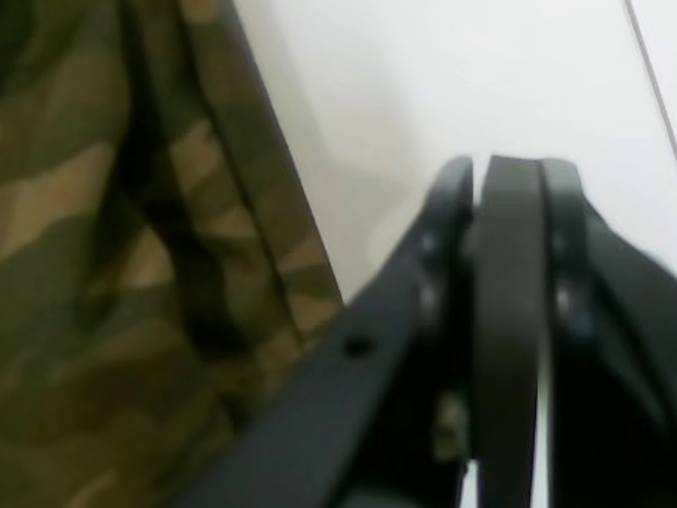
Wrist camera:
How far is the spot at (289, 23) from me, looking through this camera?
~210 millimeters

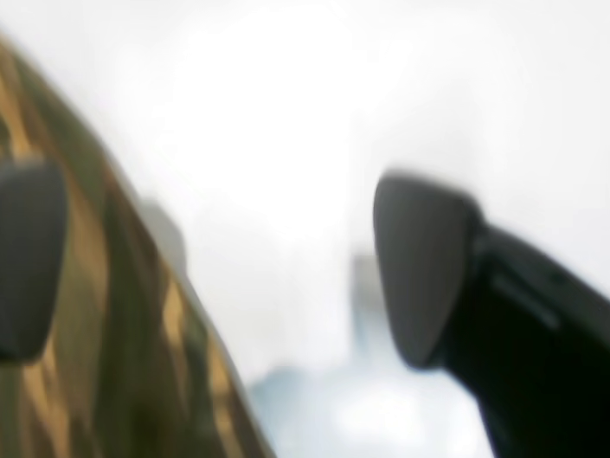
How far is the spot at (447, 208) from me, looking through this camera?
~78 millimeters

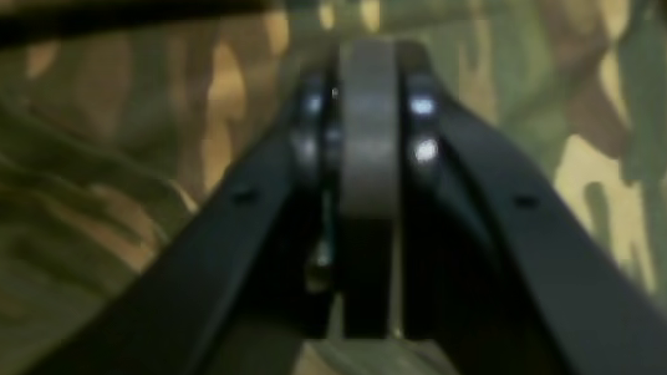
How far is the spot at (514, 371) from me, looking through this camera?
~73 millimeters

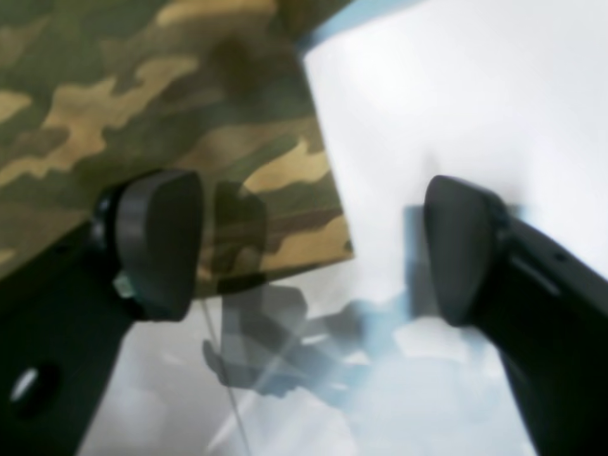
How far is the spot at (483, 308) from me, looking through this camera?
~75 millimeters

